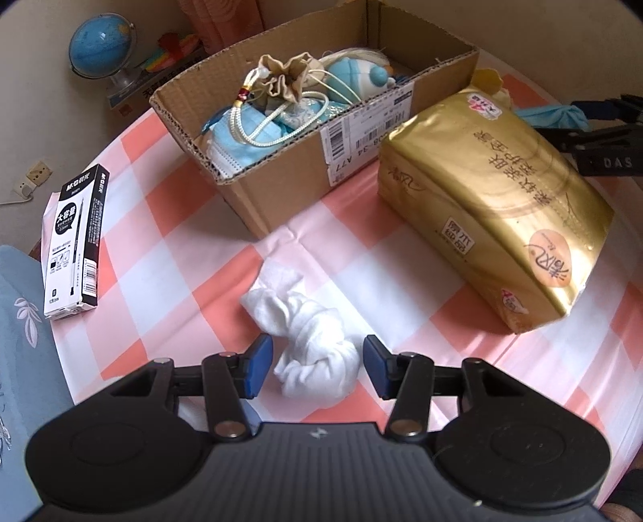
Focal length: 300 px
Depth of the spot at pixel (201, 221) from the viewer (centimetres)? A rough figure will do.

21 cm.

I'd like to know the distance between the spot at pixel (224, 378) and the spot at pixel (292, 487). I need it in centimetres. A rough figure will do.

5 cm.

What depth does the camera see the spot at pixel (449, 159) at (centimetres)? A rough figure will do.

13 cm.

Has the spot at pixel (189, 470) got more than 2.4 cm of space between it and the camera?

Yes.

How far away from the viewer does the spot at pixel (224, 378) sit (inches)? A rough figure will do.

3 in.

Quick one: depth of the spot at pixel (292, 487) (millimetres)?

42 mm.

